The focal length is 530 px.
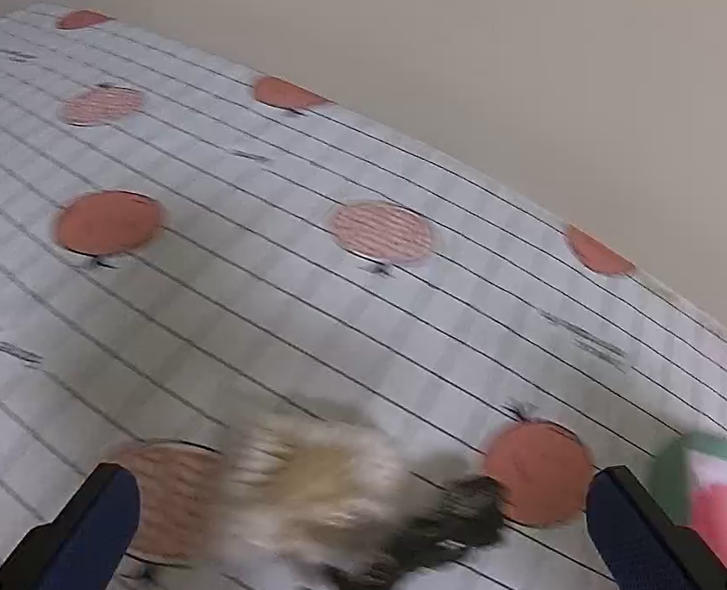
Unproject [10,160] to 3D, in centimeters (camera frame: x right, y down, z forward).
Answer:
(-26.1, -10.3, 32.1)

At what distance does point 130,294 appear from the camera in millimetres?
273

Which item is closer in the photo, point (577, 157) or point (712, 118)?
point (712, 118)

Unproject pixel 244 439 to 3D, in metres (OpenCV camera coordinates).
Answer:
(-0.051, 0.062, 0.216)

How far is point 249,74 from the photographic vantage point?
1.476ft

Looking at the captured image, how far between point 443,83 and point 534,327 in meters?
0.24

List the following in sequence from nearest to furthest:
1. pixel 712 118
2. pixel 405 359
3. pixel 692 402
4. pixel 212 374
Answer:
pixel 212 374 → pixel 405 359 → pixel 692 402 → pixel 712 118

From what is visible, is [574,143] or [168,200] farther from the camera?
[574,143]

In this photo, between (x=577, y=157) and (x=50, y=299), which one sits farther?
(x=577, y=157)

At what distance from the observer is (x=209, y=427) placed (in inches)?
9.28

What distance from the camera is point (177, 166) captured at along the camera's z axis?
1.146 feet

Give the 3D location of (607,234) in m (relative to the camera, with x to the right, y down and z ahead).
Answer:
(0.219, -0.056, 0.438)

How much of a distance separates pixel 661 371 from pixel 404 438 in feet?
0.66

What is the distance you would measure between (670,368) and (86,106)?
0.50 metres

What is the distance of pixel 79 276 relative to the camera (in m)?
0.27

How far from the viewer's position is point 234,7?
0.48 meters

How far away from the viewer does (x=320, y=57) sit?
473 millimetres

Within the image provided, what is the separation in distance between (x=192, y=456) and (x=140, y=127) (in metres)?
0.27

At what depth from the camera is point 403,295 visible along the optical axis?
31.7 centimetres

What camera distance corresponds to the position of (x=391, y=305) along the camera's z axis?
1.017ft

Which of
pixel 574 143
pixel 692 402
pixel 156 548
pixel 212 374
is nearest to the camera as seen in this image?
pixel 156 548

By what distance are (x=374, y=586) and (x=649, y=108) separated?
1.290 feet

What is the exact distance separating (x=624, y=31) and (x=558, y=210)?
0.17 metres
